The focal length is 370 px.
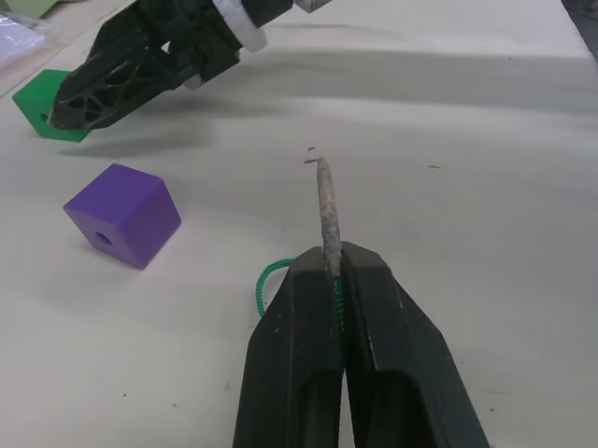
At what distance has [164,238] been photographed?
16.2cm

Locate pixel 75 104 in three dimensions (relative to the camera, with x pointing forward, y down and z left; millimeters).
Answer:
(180, -59, 111)

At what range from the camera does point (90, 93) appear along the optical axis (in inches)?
7.01

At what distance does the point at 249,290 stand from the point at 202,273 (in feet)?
0.07

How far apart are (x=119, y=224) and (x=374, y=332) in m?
0.11

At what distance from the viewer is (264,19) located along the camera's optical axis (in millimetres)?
188

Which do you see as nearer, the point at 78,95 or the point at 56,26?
the point at 78,95

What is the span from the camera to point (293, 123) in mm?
212

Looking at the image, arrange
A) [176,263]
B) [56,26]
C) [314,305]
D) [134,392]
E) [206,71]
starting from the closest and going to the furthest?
[314,305]
[134,392]
[176,263]
[206,71]
[56,26]

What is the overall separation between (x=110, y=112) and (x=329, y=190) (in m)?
0.14

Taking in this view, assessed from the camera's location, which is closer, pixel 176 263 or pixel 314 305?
pixel 314 305

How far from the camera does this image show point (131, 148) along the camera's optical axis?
0.21 meters

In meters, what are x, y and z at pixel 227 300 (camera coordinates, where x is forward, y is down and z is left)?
(0.143, 0.030, 0.028)

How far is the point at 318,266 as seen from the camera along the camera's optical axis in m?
0.08

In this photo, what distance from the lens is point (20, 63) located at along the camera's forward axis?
0.935 feet

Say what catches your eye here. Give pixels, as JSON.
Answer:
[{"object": "thin green cord", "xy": [260, 287]}]

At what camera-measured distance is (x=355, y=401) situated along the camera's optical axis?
0.07 metres

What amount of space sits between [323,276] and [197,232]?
10.3 cm
